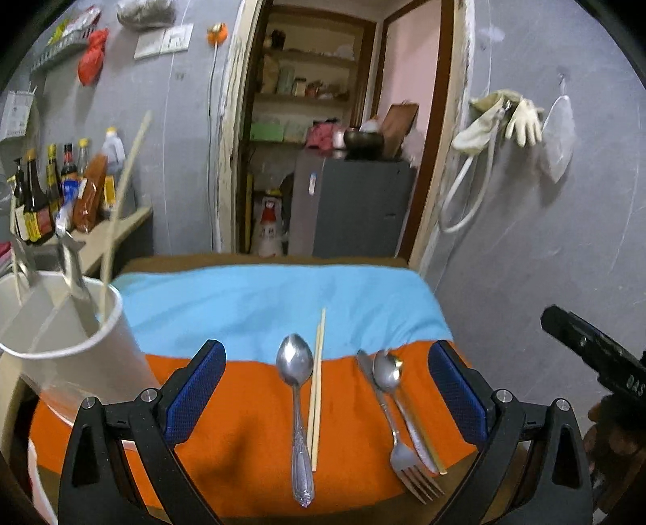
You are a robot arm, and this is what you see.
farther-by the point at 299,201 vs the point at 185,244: 684 mm
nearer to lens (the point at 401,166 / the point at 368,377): The point at 368,377
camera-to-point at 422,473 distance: 144 mm
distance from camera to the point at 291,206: 1622 mm
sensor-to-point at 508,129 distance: 437 mm
